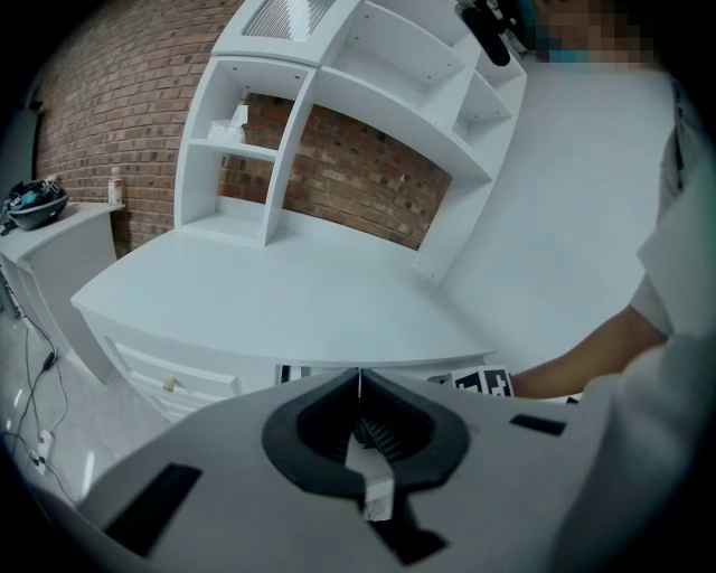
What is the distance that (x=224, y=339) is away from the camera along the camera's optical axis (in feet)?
0.615

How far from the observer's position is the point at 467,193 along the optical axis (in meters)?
0.625

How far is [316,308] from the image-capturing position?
12.62 inches

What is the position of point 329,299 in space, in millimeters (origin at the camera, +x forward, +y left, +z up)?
(362, 62, -30)

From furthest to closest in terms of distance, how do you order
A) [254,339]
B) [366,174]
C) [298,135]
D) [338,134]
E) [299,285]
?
[366,174] → [338,134] → [298,135] → [299,285] → [254,339]

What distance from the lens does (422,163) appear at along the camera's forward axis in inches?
28.07

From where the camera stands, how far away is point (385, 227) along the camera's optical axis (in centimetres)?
86.0

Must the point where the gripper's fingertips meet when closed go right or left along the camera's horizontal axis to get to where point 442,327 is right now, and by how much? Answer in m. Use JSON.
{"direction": "right", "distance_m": 0.230}

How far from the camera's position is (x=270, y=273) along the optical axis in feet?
1.171

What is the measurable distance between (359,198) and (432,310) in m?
0.591

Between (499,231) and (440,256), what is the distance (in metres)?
0.426

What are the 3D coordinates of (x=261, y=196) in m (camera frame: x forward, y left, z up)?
(0.631, 0.423, 0.391)

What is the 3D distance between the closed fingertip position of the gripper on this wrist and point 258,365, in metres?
0.179

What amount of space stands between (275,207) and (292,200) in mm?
237

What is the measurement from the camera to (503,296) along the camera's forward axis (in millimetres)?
698

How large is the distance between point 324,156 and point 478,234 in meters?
0.934

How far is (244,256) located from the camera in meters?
0.373

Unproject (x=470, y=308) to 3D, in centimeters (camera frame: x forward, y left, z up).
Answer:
(85.9, -64.1, -13.0)

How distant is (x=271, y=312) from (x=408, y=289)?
45.7 centimetres

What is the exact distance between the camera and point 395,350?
299 millimetres

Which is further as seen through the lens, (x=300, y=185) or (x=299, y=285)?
(x=300, y=185)

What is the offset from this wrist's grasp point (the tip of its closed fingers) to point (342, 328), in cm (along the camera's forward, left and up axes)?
(19.2, 3.6, -2.5)

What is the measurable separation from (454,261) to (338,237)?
0.767 metres

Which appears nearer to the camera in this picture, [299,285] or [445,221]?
[299,285]

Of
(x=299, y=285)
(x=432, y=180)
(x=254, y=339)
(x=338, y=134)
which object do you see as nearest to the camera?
(x=254, y=339)

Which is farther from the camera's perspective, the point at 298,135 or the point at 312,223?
the point at 312,223

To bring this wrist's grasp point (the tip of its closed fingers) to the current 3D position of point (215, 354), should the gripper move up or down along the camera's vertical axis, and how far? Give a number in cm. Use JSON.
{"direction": "down", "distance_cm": 3.7}
